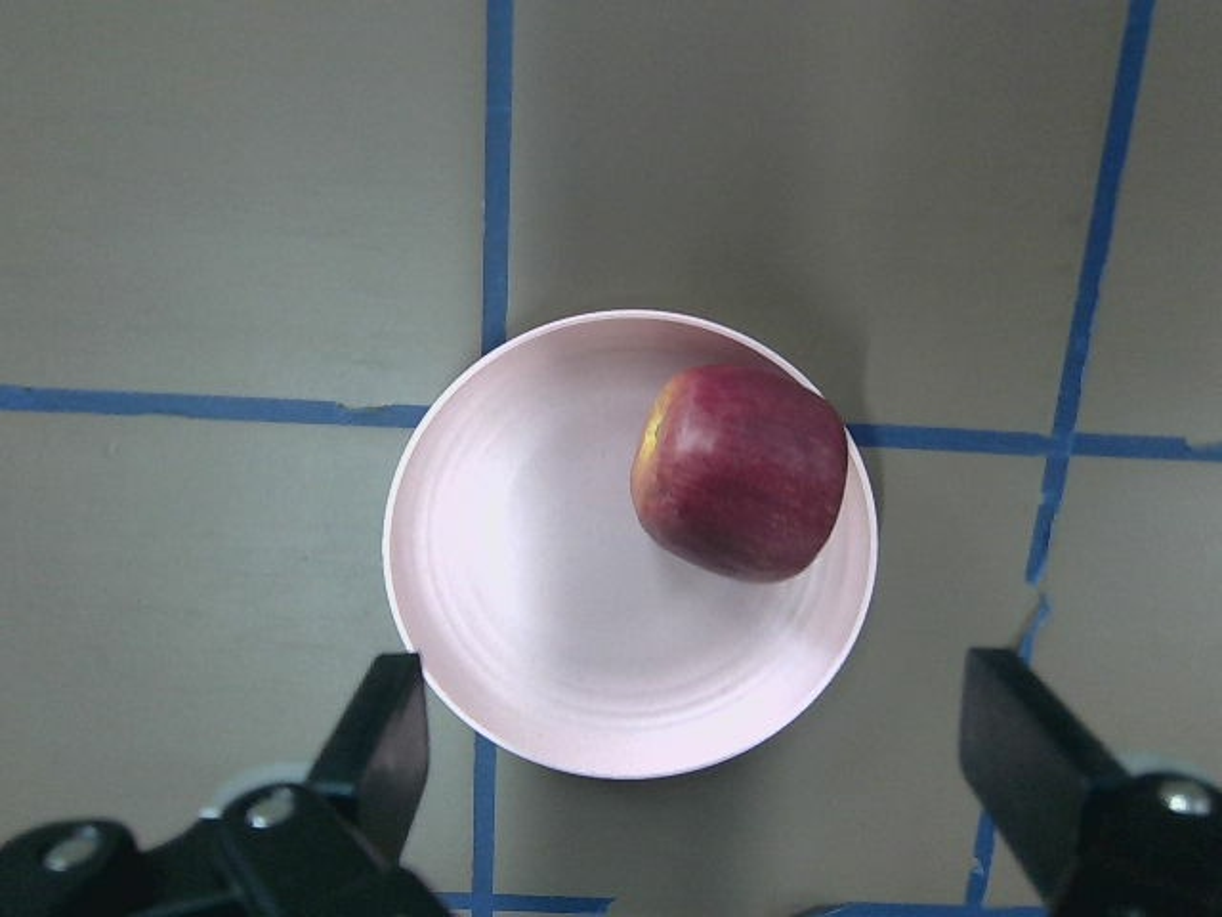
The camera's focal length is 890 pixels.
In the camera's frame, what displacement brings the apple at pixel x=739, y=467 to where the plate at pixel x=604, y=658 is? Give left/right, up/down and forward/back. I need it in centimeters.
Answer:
left: 5, down: 9, forward: 10
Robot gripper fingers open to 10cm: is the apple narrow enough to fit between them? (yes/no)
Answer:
yes
